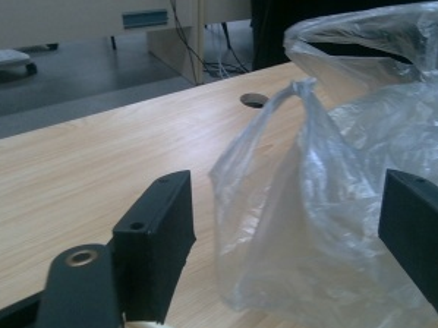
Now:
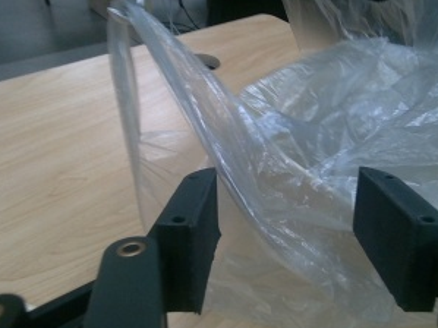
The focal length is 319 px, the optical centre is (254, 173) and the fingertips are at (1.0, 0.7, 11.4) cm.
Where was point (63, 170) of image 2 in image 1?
[139, 190]
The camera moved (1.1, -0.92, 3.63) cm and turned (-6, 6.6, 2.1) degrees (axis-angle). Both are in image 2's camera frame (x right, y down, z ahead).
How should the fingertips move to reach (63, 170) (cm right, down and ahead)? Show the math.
Same point in image 1: (139, 190)
Lens distortion: small
Corrected for the turn = (139, 190) rotated by (6, -6.6, -2.1) degrees = (96, 162)
Shift in x = 96 − 63 = 33 px
Pixels from centre = 96 − 254 = -158 px
Depth = (focal length × move right − pixels from centre × move ahead) ÷ shift = (319 × 1.1 − (-158) × 3.63) ÷ 33 = (350.9 − (-573.54)) ÷ 33 = 924.44 ÷ 33 = 28.0 cm
Right of the camera = (x − centre x) × depth ÷ focal length = (63 − 254) × 28.0 ÷ 319 = -16.8 cm
Down from the camera = (y − centre y) × depth ÷ focal length = (170 − 173) × 28.0 ÷ 319 = -0.3 cm
Offset = (right, down, depth) − fingertips = (-16.8, -0.3, 28.0) − (1.0, 0.7, 11.4) = (-17.8, -1.0, 16.6) cm
Is that point where the fingertips would close? no
